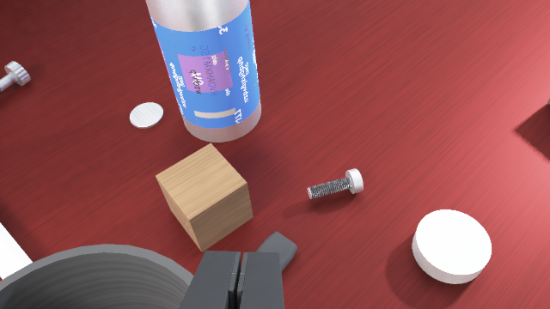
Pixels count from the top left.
<question>Please estimate the fingertips' distance from the bolt located at [339, 185].</question>
<answer>About 17.2 centimetres.</answer>
<question>how far from the bolt located at [14, 75] are the gripper tips right now</question>
<answer>About 33.1 centimetres.</answer>
<question>what in-plane offset gets the end effector aligned with the bottle in the wrist cam view</question>
<answer>Left: 3.5 centimetres; up: 3.1 centimetres.</answer>
<question>Which one's closer to my fingers, the coin located at [146, 115] or the cap located at [451, 246]?</question>
<answer>The cap.</answer>
<question>Before grasping point [211, 22], what lateral and vertical alignment move is needed?</question>
<answer>Left: 3.1 centimetres; up: 5.5 centimetres.</answer>
